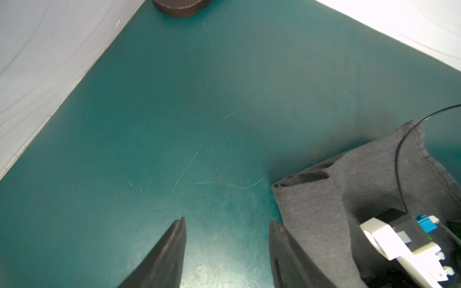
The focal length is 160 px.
fingers to the long pants @ (324, 199) how far
Tell me briefly. -> Looks like 159 mm.
